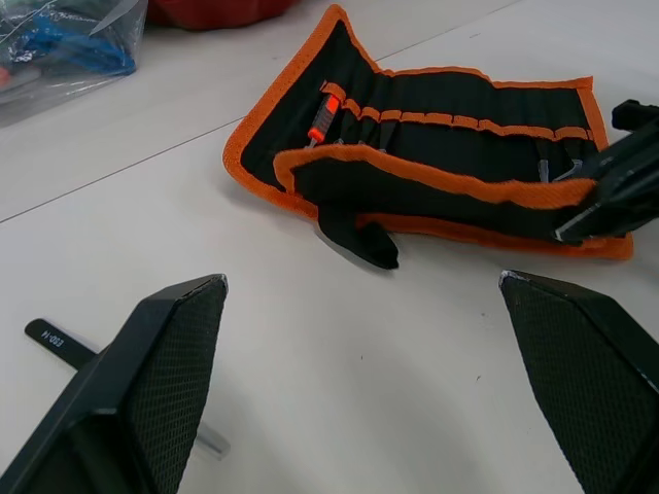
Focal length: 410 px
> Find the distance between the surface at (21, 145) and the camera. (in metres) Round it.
About 0.28 metres
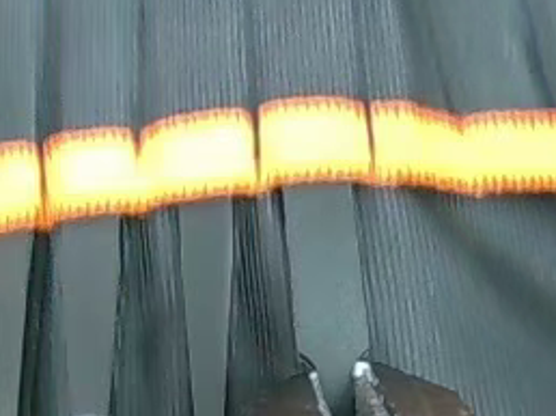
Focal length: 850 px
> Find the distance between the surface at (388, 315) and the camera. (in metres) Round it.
About 0.11 metres
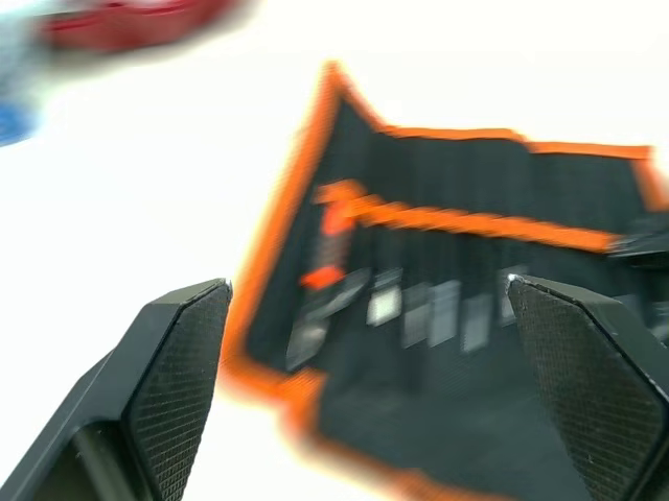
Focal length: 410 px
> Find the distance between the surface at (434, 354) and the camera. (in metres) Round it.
About 0.17 metres
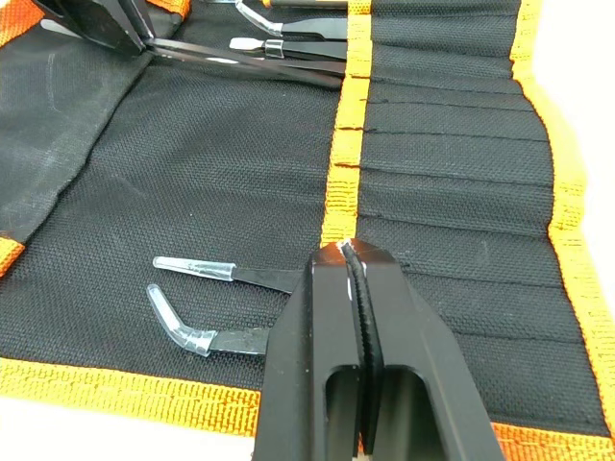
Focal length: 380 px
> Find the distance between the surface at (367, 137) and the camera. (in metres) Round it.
About 0.13 metres
